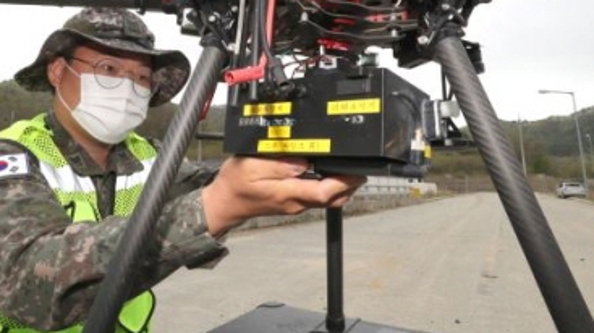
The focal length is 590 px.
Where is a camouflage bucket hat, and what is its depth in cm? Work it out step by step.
Pixel: (109, 39)
Opposite edges: (44, 42), (188, 60)
Size in the image = √((188 − 44)² + (60 − 42)²) = 145 px
Real size ≈ 27.8 cm
Depth = focal length × real size / size in the image = 590 × 27.8 / 145 = 113.1 cm
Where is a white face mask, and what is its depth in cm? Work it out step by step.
Pixel: (107, 109)
Opposite edges: (57, 92), (143, 120)
Size in the image = √((143 − 57)² + (120 − 92)²) = 90 px
Real size ≈ 16.7 cm
Depth = focal length × real size / size in the image = 590 × 16.7 / 90 = 109.5 cm
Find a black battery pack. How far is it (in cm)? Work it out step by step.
Pixel: (335, 123)
Opposite edges: (225, 123), (421, 123)
Size in the image = 421 − 225 = 196 px
Real size ≈ 20.6 cm
Depth = focal length × real size / size in the image = 590 × 20.6 / 196 = 62.0 cm
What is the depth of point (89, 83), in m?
1.10
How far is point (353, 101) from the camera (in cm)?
61.3
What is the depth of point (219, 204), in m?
0.67
